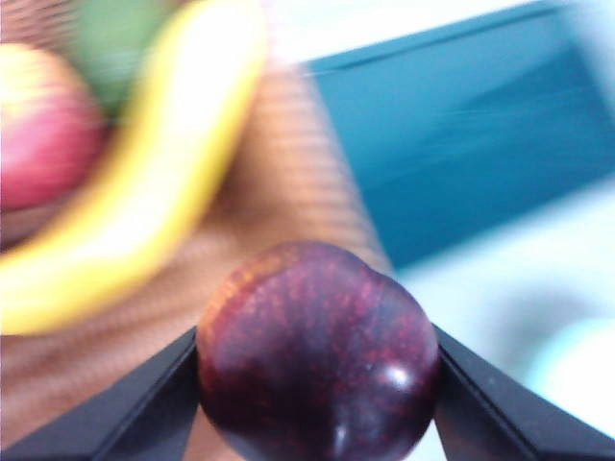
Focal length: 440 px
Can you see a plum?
Yep
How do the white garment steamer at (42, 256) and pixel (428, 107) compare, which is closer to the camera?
White garment steamer not visible
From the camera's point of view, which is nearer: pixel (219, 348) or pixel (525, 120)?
Pixel (219, 348)
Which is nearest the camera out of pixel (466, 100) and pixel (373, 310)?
Pixel (373, 310)
